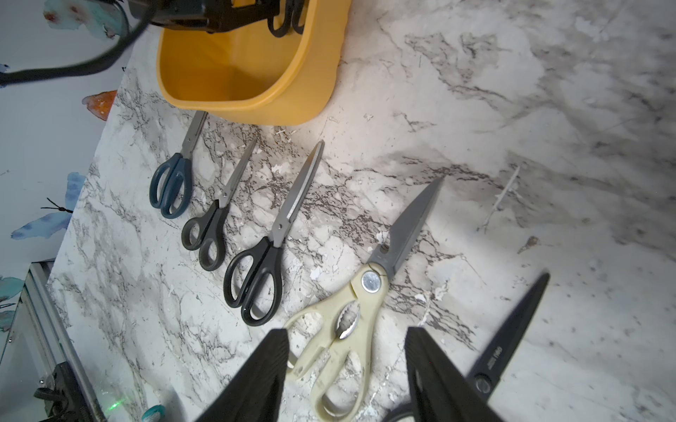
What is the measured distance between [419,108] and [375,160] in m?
0.048

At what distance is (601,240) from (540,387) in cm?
8.6

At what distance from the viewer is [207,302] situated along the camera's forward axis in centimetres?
25.0

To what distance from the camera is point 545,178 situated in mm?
144

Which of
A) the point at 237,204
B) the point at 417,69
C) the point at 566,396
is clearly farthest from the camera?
the point at 237,204

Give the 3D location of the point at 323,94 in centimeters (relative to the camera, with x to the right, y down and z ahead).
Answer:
(-1.1, -8.6, 19.0)

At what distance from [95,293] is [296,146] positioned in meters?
0.367

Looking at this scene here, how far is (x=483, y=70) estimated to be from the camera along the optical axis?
6.36 inches

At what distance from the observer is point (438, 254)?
0.539 ft

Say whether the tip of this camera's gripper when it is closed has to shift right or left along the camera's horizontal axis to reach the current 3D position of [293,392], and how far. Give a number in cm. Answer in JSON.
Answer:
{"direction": "left", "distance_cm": 3.8}

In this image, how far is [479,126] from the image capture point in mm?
160

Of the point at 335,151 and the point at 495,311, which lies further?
the point at 335,151

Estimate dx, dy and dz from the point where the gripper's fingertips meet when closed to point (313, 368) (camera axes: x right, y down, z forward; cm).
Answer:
(-2.1, 7.1, 10.1)

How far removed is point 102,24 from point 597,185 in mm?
596

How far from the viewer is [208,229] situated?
0.805 feet

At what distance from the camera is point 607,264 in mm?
130

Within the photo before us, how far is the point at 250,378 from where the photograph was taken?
0.067 meters

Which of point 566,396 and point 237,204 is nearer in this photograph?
point 566,396

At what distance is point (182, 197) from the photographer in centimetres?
28.0

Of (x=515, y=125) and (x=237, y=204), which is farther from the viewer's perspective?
(x=237, y=204)

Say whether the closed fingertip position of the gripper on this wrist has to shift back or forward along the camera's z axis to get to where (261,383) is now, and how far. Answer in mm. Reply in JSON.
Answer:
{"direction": "back", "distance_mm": 25}

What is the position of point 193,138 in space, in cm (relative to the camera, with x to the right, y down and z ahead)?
(-16.5, -7.6, 27.2)

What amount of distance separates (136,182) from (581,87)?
452 mm

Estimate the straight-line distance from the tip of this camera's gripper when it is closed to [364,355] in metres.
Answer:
0.090

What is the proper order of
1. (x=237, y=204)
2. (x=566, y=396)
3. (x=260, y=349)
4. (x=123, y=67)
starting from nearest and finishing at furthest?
(x=260, y=349) < (x=566, y=396) < (x=237, y=204) < (x=123, y=67)

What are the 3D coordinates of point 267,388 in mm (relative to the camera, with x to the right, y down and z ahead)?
(-22, 53, 76)

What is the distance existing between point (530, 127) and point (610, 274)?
8.8 cm
